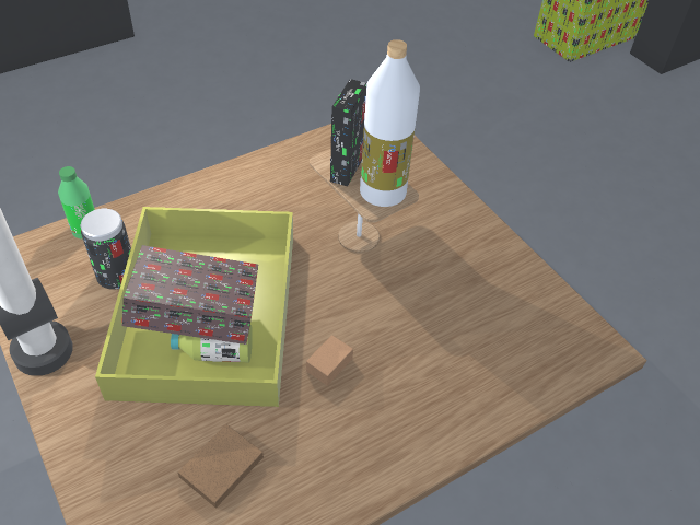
Depth-wise, which is further back, the box at 347,131 or pixel 235,246? Answer in a sentence.
Pixel 235,246 lies farther out.
Distance of the bottle at 389,128 from camera < 3 m?
yes
between pixel 198,400 and pixel 653,304 which is further from camera
Tell me briefly.
Pixel 653,304, by depth.
Find the distance between pixel 233,222 and the camera. I need it in meters. Answer in a sentence.
Pixel 233,222 sits about 1.50 m away.
